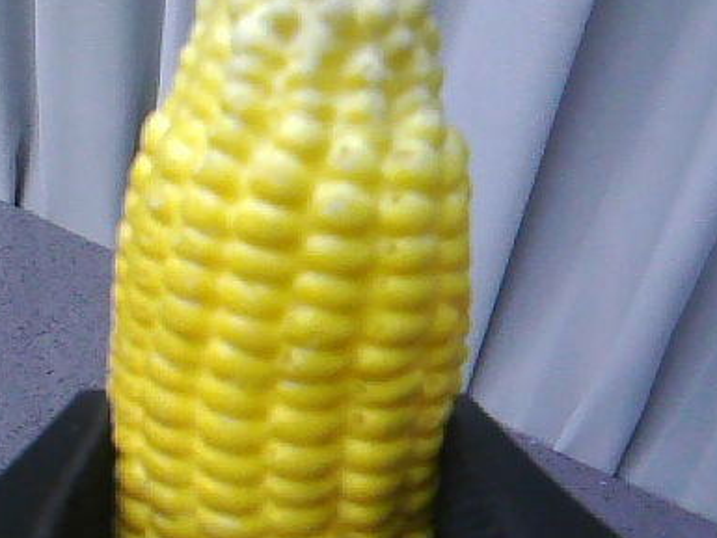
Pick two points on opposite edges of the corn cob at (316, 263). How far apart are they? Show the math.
Real size ≈ 3.8 cm
Endpoints: (119, 250), (468, 274)
Apparent size = √((468 - 119)² + (274 - 250)²) = 350 px
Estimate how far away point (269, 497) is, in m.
0.092
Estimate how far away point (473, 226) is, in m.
0.671
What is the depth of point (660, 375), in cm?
67.5
